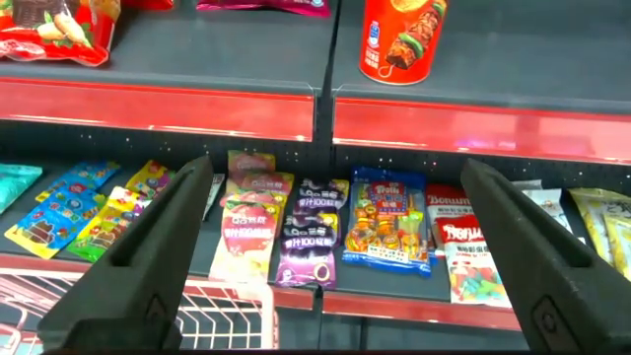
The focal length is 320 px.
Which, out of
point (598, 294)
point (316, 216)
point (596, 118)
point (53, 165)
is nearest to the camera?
point (598, 294)

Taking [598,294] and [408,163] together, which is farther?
[408,163]

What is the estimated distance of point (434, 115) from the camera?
270 mm

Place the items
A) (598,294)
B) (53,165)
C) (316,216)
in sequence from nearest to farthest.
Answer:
1. (598,294)
2. (316,216)
3. (53,165)

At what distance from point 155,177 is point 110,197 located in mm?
100

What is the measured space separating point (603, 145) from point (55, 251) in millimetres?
920

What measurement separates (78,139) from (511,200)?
3.228 feet

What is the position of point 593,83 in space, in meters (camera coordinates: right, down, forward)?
(0.247, -0.090, 0.292)

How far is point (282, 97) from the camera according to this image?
0.28 m

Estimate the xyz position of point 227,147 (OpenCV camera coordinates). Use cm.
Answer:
(-22.0, -8.5, 77.2)

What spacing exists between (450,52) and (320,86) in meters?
0.15

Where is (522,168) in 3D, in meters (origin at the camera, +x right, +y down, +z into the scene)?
(0.458, -0.033, 0.729)

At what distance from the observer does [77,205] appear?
724 millimetres

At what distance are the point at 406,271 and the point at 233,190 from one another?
1.273 feet

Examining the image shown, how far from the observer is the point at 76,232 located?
0.69m

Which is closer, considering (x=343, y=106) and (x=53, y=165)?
(x=343, y=106)

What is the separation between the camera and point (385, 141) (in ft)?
0.92

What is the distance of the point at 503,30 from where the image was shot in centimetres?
37.4

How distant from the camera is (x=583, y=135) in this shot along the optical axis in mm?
268

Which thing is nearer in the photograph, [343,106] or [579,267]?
[579,267]

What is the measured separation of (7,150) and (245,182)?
69.0 centimetres

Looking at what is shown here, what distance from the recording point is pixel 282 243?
0.63 metres

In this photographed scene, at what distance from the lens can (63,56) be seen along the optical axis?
0.31 m
